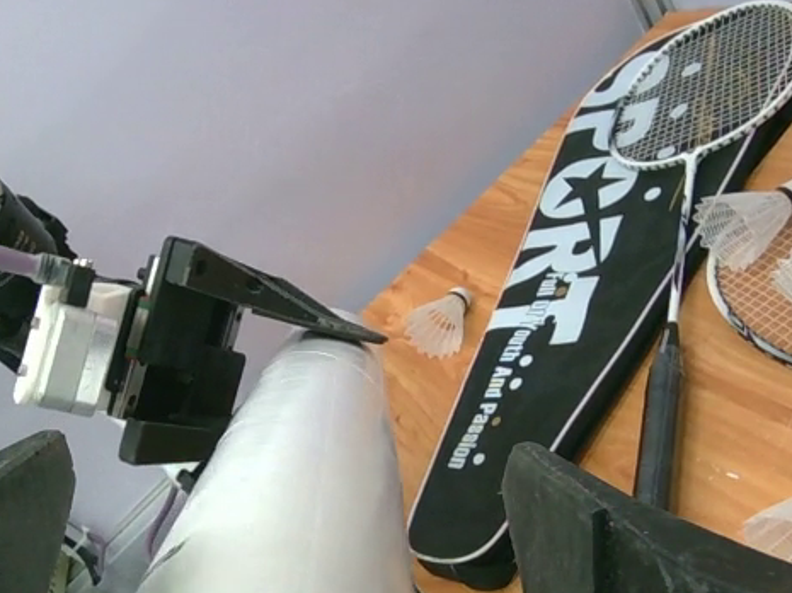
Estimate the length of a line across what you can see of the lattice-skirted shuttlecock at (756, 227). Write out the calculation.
Physical span ~ 4.8 cm
Endpoints: (750, 191), (761, 252)
Apparent span = sqrt((761 - 750)**2 + (252 - 191)**2) = 62 px
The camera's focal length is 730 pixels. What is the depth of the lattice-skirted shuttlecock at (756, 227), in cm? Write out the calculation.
Depth = focal length * physical span / apparent span = 730 * 4.8 / 62 = 56.5 cm
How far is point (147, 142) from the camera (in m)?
0.80
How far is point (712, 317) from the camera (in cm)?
56.8
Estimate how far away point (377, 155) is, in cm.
89.6
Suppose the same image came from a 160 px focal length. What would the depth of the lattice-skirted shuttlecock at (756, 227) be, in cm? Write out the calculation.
Depth = focal length * physical span / apparent span = 160 * 4.8 / 62 = 12.4 cm
